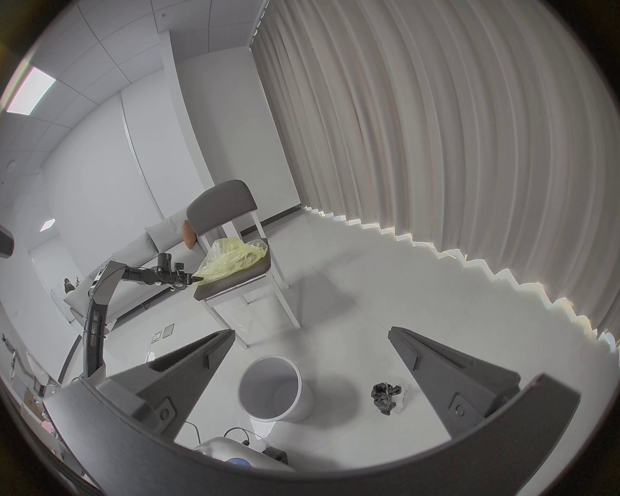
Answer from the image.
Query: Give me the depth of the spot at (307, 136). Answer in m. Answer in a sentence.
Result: From the lens, the spot at (307, 136) is about 1.658 m away.
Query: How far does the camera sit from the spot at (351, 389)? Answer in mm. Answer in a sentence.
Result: The distance from the camera to the spot at (351, 389) is 533 mm.
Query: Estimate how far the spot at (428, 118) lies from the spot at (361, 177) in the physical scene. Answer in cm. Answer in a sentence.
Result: The real-world distance between the spot at (361, 177) and the spot at (428, 118) is approximately 75.6 cm.
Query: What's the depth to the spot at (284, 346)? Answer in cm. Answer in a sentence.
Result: From the viewpoint of this photo, the spot at (284, 346) is 78.9 cm away.
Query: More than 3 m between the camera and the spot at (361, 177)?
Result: Nope
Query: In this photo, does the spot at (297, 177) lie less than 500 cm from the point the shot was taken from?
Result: Yep
